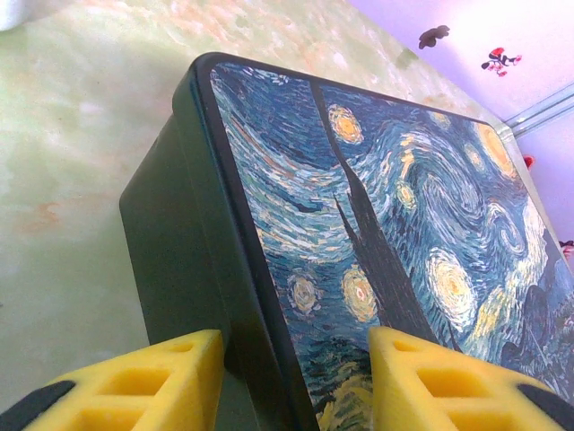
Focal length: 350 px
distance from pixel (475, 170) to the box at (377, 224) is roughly 4.3 inches
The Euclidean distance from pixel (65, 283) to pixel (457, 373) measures 5.2 inches.
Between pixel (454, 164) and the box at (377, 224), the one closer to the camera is the box at (377, 224).
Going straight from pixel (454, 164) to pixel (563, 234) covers 23.0 inches.
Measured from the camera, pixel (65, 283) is 5.1 inches away.
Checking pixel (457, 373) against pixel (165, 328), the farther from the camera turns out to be pixel (165, 328).
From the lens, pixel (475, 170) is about 7.6 inches away.
